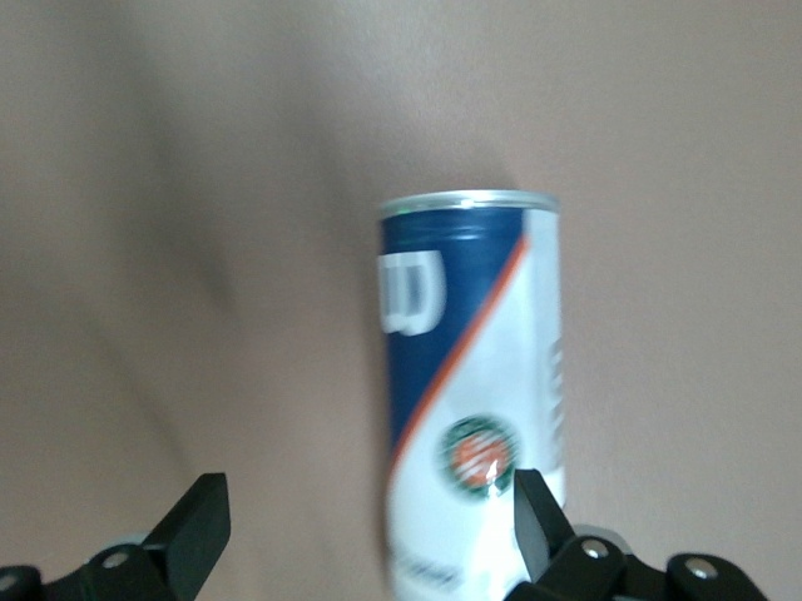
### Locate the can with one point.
(x=475, y=376)

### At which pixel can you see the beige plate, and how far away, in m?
Beige plate not found

